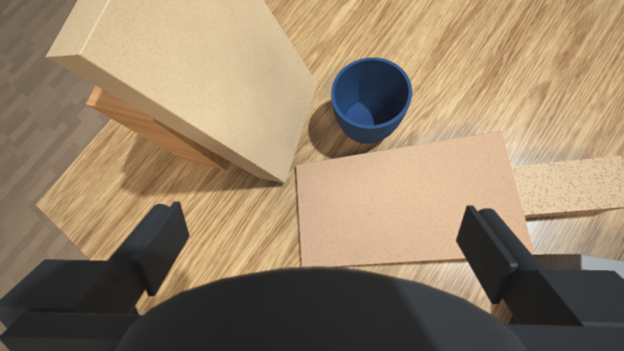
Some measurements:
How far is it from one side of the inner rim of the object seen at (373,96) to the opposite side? 6.2 centimeters
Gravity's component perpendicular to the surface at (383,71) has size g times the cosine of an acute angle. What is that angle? 88°
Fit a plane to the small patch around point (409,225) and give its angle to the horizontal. 11°
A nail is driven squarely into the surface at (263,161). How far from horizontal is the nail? 17°
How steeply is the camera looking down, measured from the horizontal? 73°
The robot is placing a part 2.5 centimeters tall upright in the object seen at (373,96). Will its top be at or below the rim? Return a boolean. True
